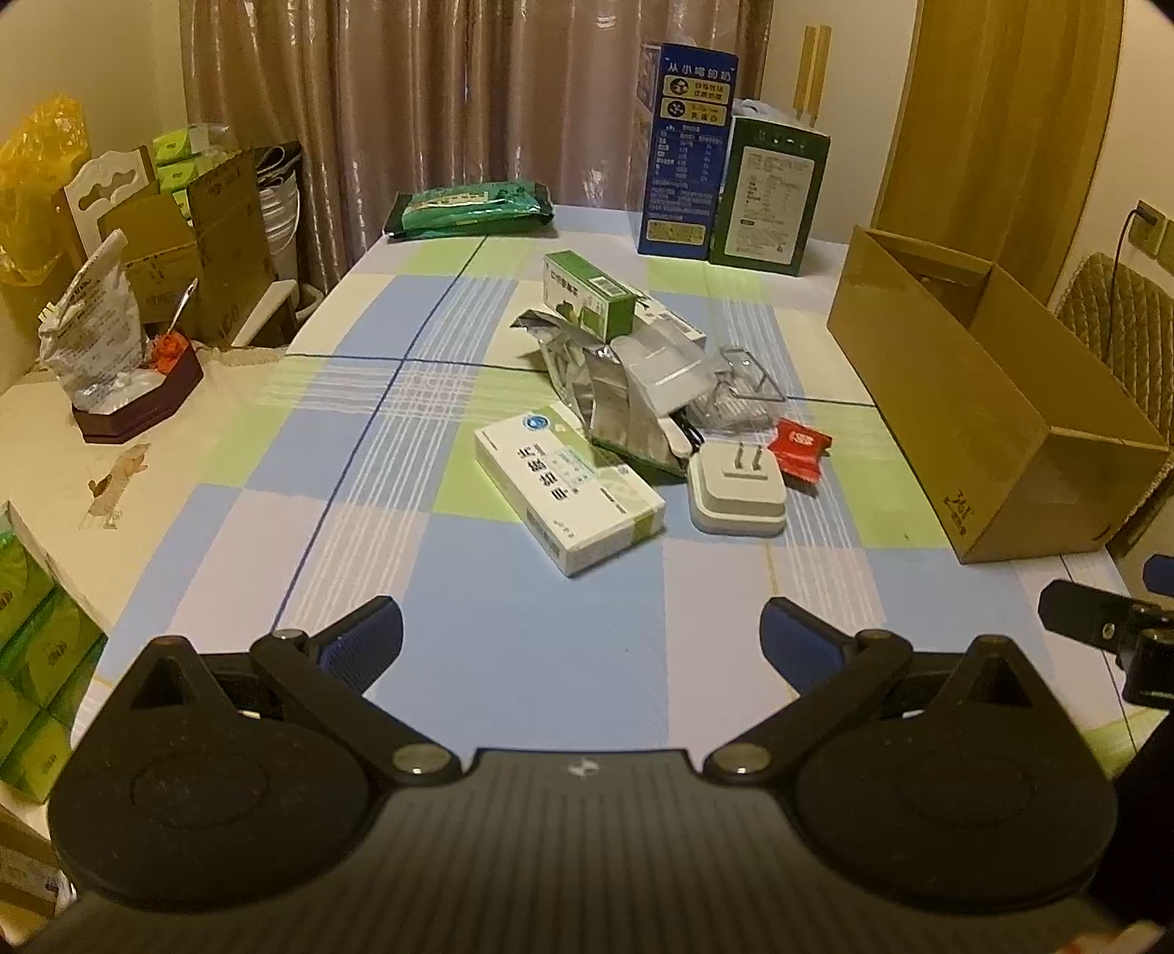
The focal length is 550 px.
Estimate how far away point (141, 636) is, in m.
0.25
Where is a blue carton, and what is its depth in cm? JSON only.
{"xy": [687, 151], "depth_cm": 56.7}
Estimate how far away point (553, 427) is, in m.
0.38
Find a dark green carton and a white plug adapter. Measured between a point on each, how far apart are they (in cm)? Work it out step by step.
Dark green carton: at (771, 199), depth ≈ 59.4 cm
White plug adapter: at (736, 492), depth ≈ 33.8 cm
Offset across the image ≈ 37.6 cm
Depth offset = 59.4 - 33.8 = 25.6 cm
Total distance = √(offset across the image² + depth offset²) = √(37.6² + 25.6²) = 45.5 cm
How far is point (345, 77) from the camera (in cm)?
118.8
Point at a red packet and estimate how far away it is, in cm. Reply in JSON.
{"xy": [798, 446], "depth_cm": 38.7}
